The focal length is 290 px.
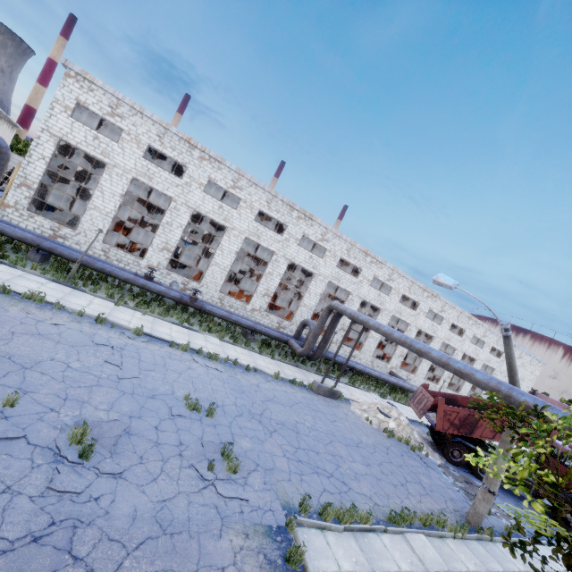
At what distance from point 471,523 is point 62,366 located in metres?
15.3

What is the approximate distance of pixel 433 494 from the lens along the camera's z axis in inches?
462

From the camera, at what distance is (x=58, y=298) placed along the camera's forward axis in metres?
12.6

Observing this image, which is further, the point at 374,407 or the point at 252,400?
the point at 374,407

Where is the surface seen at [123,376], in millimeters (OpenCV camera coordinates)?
(-5291, 2959, 9328)

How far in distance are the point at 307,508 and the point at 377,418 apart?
10.3 m

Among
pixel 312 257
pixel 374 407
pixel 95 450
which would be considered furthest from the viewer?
pixel 312 257

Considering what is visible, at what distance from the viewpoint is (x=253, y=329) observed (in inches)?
818

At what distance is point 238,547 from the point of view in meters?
5.72

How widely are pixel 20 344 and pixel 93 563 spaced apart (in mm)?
6882

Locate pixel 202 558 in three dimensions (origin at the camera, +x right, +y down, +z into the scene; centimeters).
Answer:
(-152, 496, 521)

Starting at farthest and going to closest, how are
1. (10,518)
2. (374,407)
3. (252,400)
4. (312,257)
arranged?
(312,257)
(374,407)
(252,400)
(10,518)

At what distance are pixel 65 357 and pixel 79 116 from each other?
2162cm

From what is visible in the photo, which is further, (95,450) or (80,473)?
(95,450)

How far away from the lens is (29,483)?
505 centimetres

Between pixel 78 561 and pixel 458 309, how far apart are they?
38.1 m

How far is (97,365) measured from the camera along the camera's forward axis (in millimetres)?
9336

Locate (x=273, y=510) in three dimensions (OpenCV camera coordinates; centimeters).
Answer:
(-30, 552, 703)

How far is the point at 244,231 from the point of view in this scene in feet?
77.4

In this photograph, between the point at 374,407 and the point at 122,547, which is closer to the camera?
the point at 122,547

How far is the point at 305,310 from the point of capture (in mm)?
27062

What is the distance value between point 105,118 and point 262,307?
17.5 m

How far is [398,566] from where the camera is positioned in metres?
7.21
